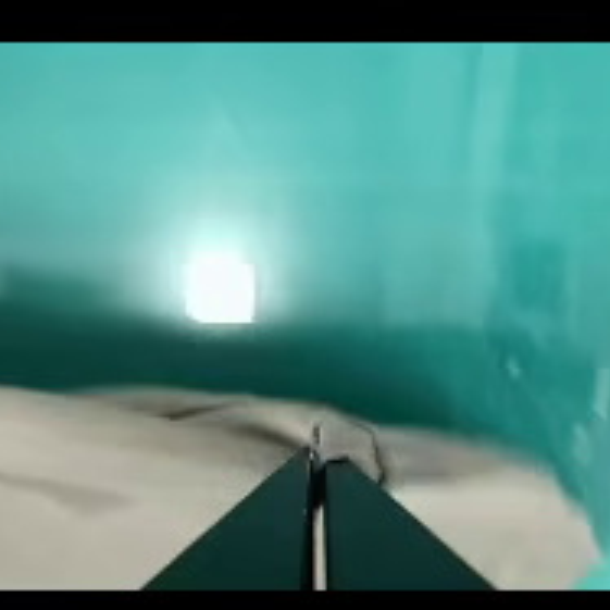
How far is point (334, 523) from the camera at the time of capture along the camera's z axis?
0.131 metres

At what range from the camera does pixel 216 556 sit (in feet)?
0.356

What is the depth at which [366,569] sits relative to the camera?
11.3 centimetres

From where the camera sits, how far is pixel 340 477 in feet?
0.482

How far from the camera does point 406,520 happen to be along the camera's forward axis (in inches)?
5.02
